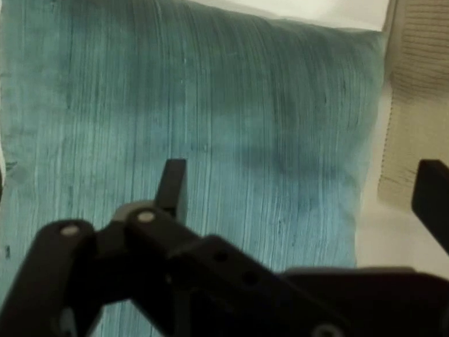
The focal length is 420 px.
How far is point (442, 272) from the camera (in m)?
0.45
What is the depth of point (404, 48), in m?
0.45
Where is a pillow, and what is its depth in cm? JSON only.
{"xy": [150, 78], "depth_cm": 26.4}
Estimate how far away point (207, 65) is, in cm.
28.5
